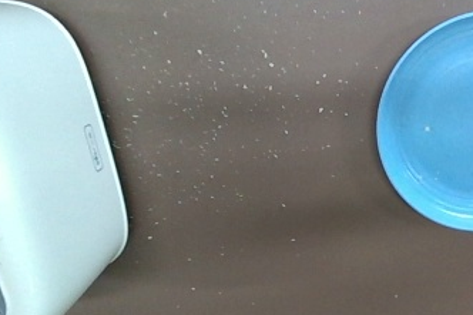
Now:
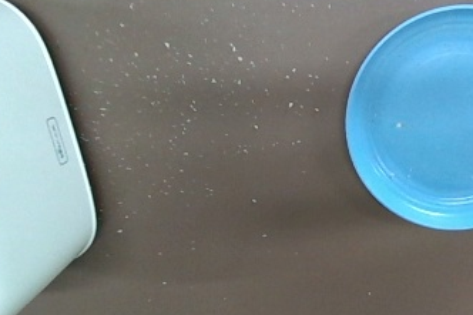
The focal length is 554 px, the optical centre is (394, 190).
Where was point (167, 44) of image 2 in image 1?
[199, 51]
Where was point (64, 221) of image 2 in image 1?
[100, 227]
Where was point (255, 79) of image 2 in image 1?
[286, 84]
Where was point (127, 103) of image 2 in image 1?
[159, 110]
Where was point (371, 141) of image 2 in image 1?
[400, 145]
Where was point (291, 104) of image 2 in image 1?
[321, 109]
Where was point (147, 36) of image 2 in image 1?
[180, 43]
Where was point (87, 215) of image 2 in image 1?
[120, 222]
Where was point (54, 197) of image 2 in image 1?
[92, 203]
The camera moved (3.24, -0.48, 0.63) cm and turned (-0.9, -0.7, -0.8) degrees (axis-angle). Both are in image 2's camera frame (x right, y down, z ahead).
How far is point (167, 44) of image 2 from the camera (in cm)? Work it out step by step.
Same point in image 1: (199, 51)
Lens distortion: small
With the camera's turn undone = (199, 51) rotated by (0.9, 0.7, 0.8) degrees = (208, 40)
Parallax in x = 208 − 167 = 41 px
Pixels from centre = 208 − 394 = -186 px
Depth = (focal length × move right − pixels from centre × move ahead) / parallax = (554 × 3.24 − (-186) × 0.63) / 41 = (1794.96 − (-117.18)) / 41 = 1912.14 / 41 = 46.6 cm
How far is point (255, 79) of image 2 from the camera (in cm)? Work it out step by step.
Same point in image 1: (286, 84)
Lens distortion: small
With the camera's turn undone = (286, 84) rotated by (0.9, 0.7, 0.8) degrees = (294, 74)
Parallax in x = 294 − 255 = 39 px
Pixels from centre = 294 − 394 = -100 px
Depth = (focal length × move right − pixels from centre × move ahead) / parallax = (554 × 3.24 − (-100) × 0.63) / 39 = (1794.96 − (-63)) / 39 = 1857.96 / 39 = 47.6 cm
